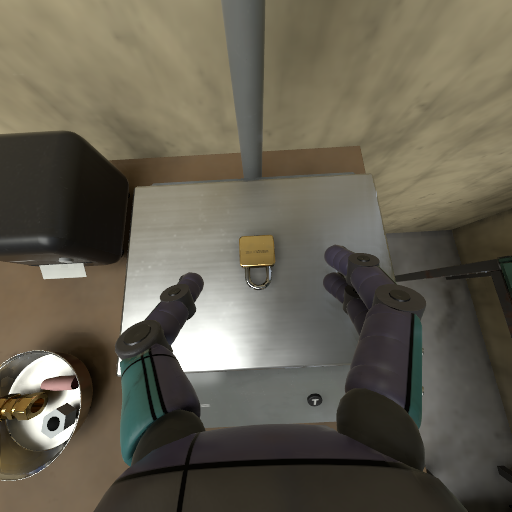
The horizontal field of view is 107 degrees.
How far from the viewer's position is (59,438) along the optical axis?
0.881ft

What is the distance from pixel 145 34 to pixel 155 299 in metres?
0.348

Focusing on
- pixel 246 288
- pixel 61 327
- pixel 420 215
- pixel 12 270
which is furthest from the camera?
pixel 420 215

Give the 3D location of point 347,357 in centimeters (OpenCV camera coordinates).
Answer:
(9.7, 10.8, 20.0)

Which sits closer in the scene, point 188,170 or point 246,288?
point 246,288

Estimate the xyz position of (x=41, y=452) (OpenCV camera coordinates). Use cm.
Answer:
(-30.0, 27.5, 26.3)

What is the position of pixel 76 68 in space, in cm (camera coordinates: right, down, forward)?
(-26.9, -28.1, 28.2)

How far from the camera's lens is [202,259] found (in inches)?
8.91

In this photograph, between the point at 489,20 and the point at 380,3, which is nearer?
the point at 380,3

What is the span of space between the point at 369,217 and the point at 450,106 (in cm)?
37.4

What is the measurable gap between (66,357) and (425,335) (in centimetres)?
146.1

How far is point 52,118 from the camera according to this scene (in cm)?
35.5

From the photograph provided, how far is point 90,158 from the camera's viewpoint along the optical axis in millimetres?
263

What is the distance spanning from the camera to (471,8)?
0.243m

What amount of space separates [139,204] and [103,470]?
380 mm

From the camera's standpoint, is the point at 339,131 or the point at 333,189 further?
the point at 339,131

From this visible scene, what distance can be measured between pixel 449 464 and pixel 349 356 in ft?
4.661

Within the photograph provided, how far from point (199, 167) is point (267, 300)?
305 millimetres

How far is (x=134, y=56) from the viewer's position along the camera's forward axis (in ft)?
0.893

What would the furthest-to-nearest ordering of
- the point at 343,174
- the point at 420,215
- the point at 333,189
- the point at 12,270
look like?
1. the point at 420,215
2. the point at 12,270
3. the point at 343,174
4. the point at 333,189

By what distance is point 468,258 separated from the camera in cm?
108.1

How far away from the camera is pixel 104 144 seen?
418 millimetres

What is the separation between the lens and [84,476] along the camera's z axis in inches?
10.56
